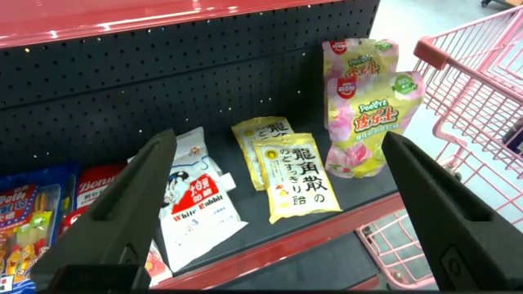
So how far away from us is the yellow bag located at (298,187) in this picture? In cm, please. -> 48.9
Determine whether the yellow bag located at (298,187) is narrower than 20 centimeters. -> yes
